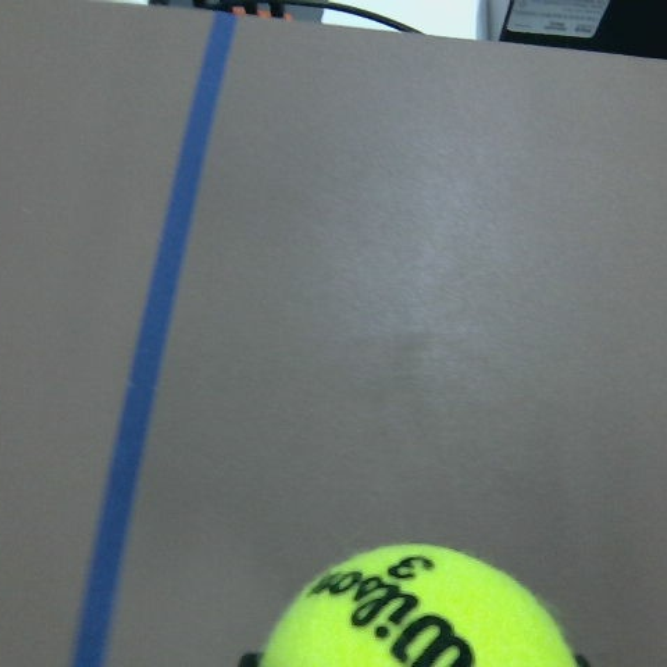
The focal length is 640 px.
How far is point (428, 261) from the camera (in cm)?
25.6
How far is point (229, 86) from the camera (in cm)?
28.6
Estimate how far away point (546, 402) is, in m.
0.234
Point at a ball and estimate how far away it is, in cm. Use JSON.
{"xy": [414, 605], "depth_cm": 12.7}
